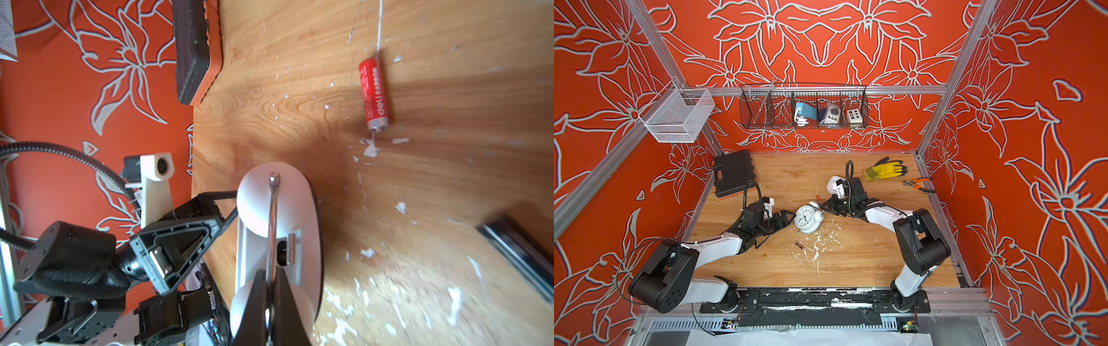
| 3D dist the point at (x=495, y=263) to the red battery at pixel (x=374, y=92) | 0.11 m. |
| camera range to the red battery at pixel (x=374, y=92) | 0.14 m. |
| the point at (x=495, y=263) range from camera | 0.10 m. |
